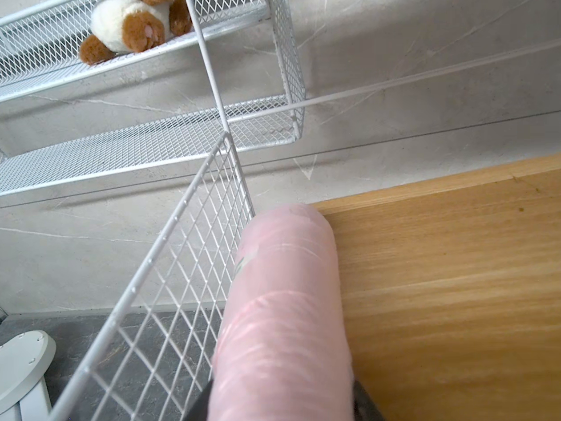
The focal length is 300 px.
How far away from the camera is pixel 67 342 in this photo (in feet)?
1.738

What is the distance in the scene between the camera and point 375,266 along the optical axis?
167mm

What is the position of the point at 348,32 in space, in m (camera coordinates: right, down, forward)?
(0.069, -0.169, 0.310)

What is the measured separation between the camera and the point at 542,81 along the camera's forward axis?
0.306m

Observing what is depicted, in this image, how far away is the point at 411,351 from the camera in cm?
12.4

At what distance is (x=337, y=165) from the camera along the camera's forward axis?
0.371 meters

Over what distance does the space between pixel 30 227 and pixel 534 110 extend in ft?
2.404

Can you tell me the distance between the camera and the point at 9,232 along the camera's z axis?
0.527 m

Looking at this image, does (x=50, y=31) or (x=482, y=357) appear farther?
(x=50, y=31)

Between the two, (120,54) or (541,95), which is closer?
(120,54)

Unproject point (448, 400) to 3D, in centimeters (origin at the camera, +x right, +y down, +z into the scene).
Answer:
(6.2, 6.5, 10.6)

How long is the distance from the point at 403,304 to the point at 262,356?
0.092m

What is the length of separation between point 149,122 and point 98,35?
151mm

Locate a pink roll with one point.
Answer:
[282,324]

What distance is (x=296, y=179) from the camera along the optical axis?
388 mm

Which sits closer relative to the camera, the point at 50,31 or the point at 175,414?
the point at 50,31

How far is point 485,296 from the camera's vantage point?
0.135 m

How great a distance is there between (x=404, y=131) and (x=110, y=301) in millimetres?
585
